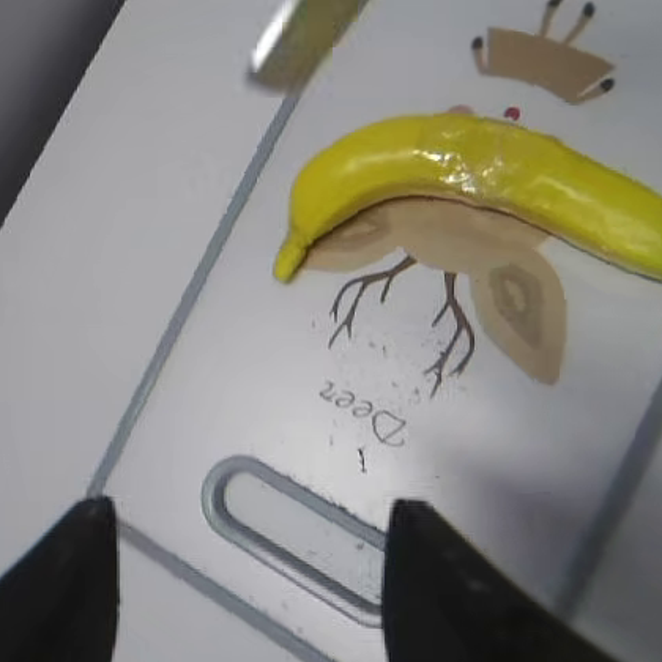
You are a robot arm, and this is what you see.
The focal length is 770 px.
the banana lateral displacement from the jaws:
Right: 10.1 cm.
Up or down in image to aim the gripper at the banana:
Up.
end effector approach offset of the banana:
22.6 cm.
